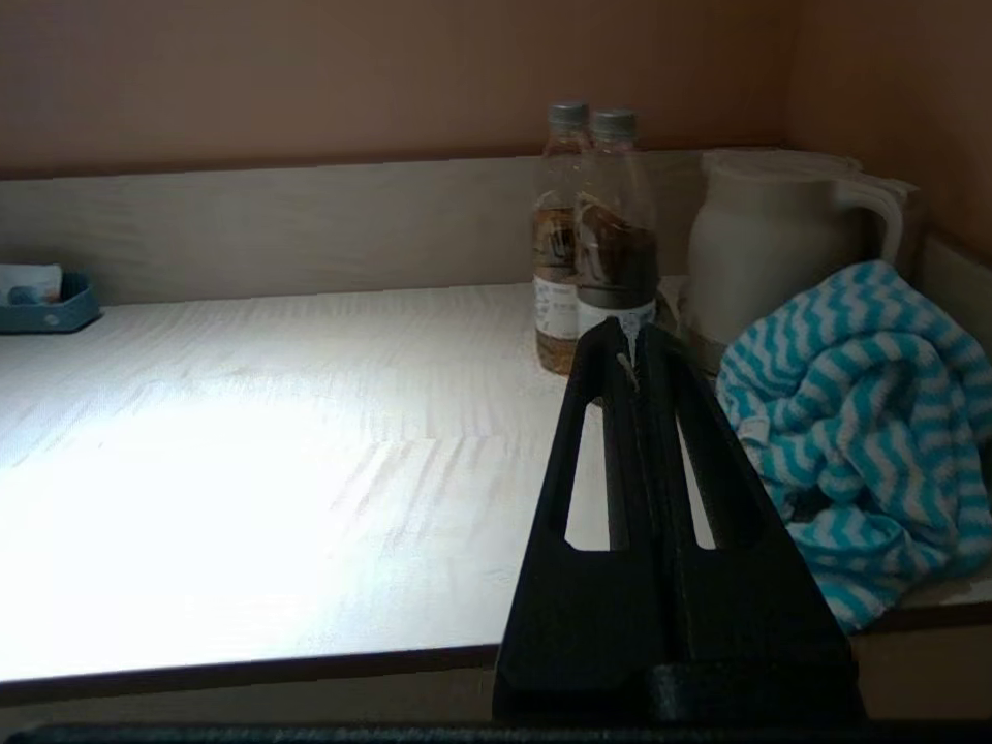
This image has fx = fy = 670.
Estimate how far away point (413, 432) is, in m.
0.538
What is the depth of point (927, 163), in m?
0.482
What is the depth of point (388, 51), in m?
0.699
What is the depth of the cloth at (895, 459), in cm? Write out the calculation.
Real span: about 19.2 cm
Edge pixels: (805, 292), (958, 574)
Apparent span = sqrt((958 - 805)^2 + (574 - 292)^2) = 321 px
Depth = focal length * real span / apparent span = 670 * 19.2 / 321 = 40.1 cm
